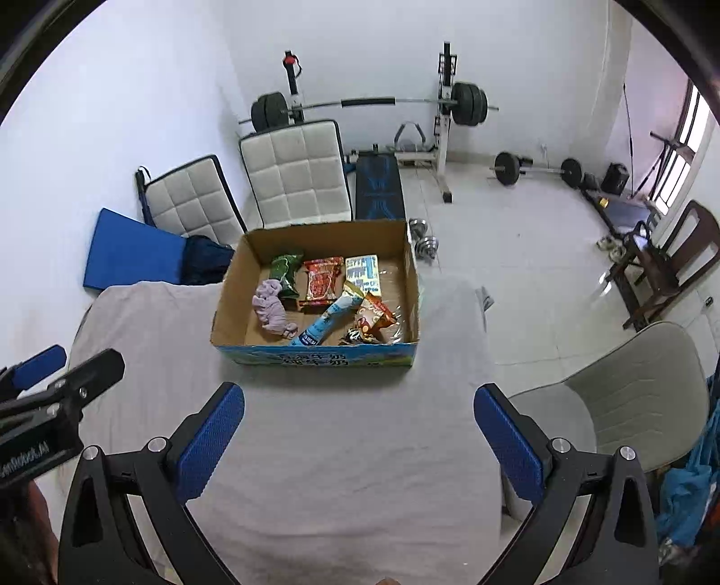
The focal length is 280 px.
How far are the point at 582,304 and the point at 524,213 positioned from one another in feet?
2.673

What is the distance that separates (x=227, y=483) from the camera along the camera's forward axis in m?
0.362

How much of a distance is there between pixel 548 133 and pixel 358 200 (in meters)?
1.846

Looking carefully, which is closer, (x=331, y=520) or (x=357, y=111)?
(x=331, y=520)

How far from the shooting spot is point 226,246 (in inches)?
40.57

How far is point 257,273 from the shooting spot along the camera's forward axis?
0.593m

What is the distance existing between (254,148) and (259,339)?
32.75 inches

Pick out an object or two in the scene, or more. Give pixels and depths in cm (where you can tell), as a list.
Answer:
- grey chair (630,396)
- cardboard box (227,288): 47.8 cm
- grey cloth (324,441): 40.8 cm
- orange bag (373,315): 46.9 cm
- blue tube pack (330,318): 47.6 cm
- green snack bag (284,271): 54.0 cm

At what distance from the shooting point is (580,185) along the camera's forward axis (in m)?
1.863

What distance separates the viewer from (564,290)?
138.8cm

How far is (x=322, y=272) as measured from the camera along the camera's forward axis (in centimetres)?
55.0

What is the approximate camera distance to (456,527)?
12.37 inches

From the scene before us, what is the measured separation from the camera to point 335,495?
358 millimetres

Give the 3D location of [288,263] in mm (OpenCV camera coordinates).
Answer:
(-149, -79, 551)

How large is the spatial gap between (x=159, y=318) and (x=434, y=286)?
0.648m

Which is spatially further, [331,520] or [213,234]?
[213,234]

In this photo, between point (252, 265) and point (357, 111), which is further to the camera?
point (357, 111)

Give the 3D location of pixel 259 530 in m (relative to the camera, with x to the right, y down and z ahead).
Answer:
(-0.167, 0.370, 0.316)
